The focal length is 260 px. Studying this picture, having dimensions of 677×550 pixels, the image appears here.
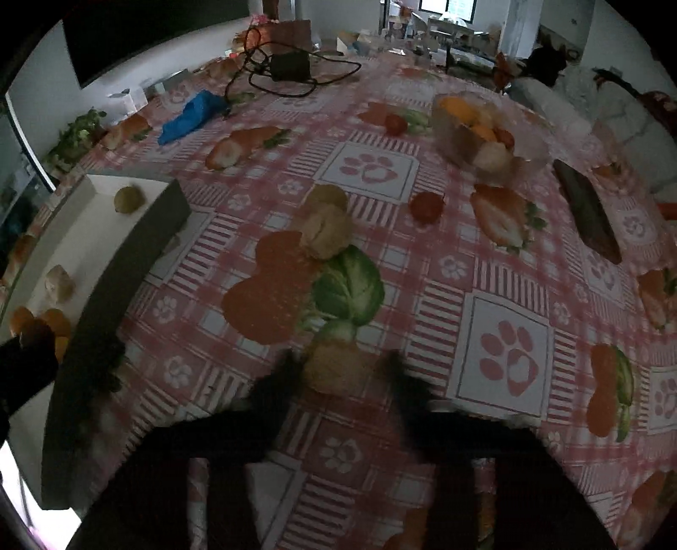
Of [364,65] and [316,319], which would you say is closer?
[316,319]

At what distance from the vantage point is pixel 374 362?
0.12 metres

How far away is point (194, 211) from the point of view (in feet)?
0.57

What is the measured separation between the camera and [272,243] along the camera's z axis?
0.16 m

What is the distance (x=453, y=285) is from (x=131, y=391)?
0.21 metres

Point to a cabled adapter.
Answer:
(289,66)

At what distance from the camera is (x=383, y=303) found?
5.56 inches

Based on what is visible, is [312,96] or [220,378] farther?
[312,96]

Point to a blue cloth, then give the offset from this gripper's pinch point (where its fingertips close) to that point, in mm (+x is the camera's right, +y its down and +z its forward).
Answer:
(190, 116), offset (-199, -262, 115)

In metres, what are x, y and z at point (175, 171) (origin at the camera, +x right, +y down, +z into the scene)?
(-0.167, -0.118, 0.204)

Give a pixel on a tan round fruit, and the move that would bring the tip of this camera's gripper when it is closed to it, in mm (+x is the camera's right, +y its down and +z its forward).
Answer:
(339, 372), offset (-2, -1, -23)

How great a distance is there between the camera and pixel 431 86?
1.066 feet

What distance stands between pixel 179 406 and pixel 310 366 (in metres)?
0.08

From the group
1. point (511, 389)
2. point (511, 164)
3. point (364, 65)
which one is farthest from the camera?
point (364, 65)

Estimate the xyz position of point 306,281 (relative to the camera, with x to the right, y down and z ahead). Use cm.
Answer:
(-1.9, -0.4, 14.7)

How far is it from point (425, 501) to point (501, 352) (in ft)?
0.30

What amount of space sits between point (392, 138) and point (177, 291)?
23.1cm

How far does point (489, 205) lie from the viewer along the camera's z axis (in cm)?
18.3

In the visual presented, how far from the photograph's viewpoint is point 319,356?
0.11m

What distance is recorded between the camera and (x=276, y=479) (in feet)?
0.32

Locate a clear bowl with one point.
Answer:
[529, 152]
